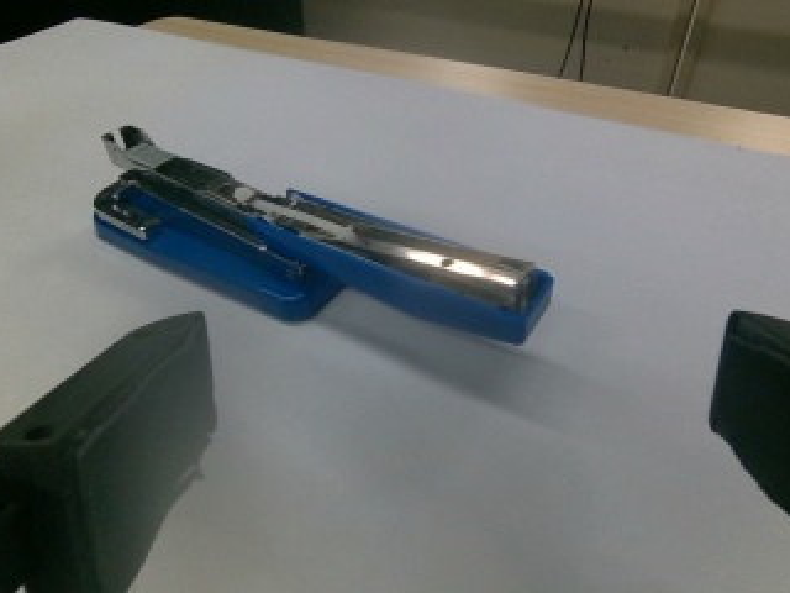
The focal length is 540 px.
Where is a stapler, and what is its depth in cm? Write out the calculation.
Location: (277, 250)
Endpoints: (291, 320), (331, 203)
Size in the image = sqrt((331 - 291)^2 + (320 - 203)^2) = 124 px
True size ≈ 4.7 cm
Distance = focal length * true size / size in the image = 540 * 4.7 / 124 = 20.5 cm
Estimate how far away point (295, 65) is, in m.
0.400
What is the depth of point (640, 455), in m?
0.159
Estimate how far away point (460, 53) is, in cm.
143.3
